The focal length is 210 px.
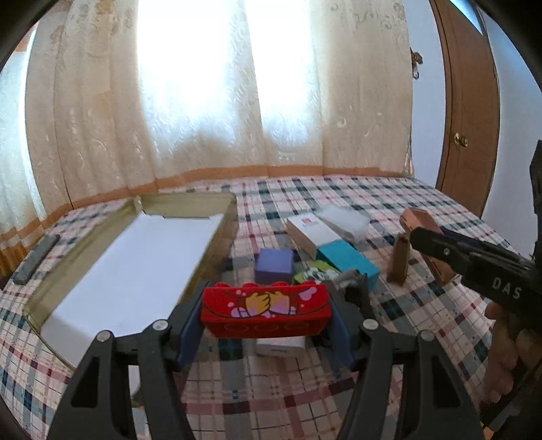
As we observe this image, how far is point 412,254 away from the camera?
24.2cm

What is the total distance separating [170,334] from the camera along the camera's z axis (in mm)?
70

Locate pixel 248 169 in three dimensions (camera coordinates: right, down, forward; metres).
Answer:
(-0.040, -0.151, 0.488)

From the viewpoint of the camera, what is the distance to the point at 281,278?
8.08 inches

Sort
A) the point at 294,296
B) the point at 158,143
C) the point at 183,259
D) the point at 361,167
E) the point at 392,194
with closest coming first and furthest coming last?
the point at 294,296 → the point at 183,259 → the point at 158,143 → the point at 392,194 → the point at 361,167

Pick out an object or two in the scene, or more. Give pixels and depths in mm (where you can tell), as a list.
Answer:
- teal block (349, 261): 196 mm
- dark remote (36, 259)
- black brush (356, 293): 124 mm
- green block (312, 275): 182 mm
- open gold tin box (129, 257): 241 mm
- red toy brick (266, 310): 91 mm

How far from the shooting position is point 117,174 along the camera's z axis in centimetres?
41.9

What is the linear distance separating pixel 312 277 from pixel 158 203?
28.5 centimetres

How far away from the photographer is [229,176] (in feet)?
1.61

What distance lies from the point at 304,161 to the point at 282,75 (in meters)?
0.22

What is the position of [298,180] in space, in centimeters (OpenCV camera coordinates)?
(8.1, -12.3, 48.9)

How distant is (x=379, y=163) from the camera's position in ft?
1.73

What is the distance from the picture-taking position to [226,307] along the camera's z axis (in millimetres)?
92

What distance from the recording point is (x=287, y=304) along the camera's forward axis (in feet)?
0.31

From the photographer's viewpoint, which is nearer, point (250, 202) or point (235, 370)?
point (235, 370)

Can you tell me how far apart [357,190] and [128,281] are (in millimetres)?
475

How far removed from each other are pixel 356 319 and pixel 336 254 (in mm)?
133

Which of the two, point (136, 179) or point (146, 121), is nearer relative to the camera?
point (146, 121)
